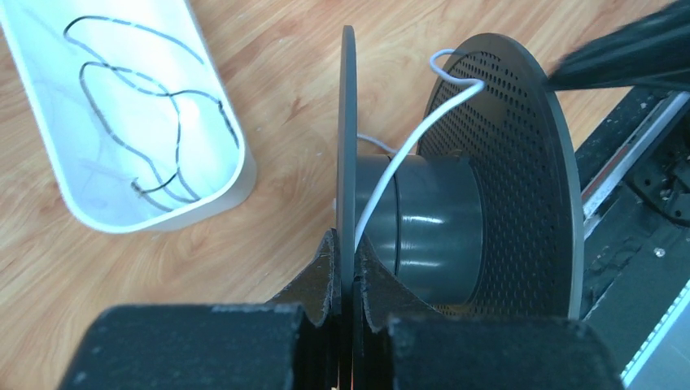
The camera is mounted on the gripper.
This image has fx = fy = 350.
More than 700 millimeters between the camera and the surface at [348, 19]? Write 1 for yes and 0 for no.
0
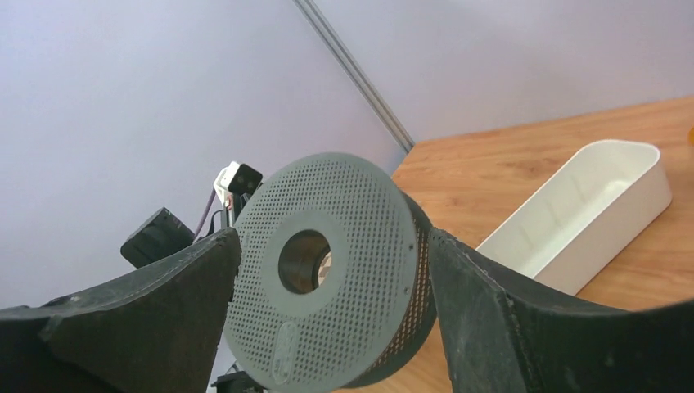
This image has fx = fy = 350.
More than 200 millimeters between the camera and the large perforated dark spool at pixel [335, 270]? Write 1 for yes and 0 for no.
1
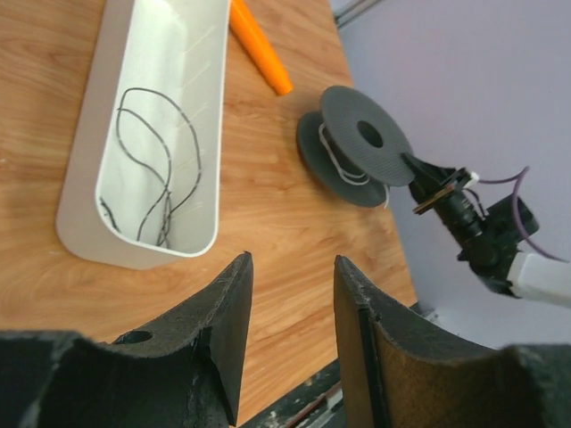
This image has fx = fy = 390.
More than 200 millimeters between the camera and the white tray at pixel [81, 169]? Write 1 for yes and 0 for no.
1
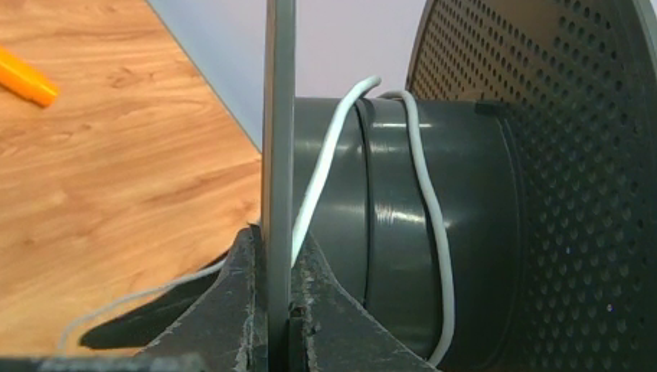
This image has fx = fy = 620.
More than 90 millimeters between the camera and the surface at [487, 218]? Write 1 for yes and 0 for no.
1
